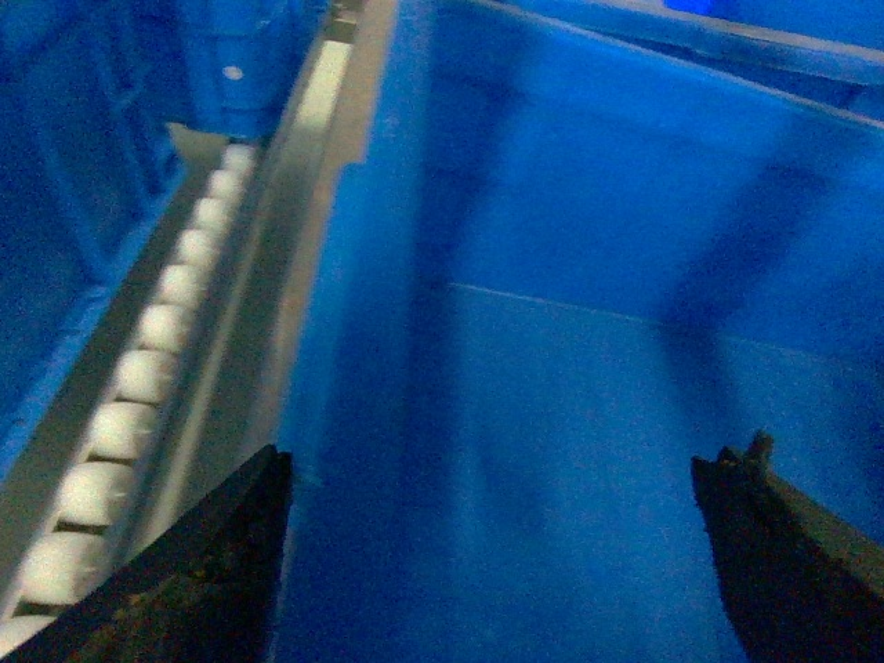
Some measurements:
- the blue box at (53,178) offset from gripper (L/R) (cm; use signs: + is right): -20.6
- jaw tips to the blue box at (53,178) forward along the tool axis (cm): 20.4
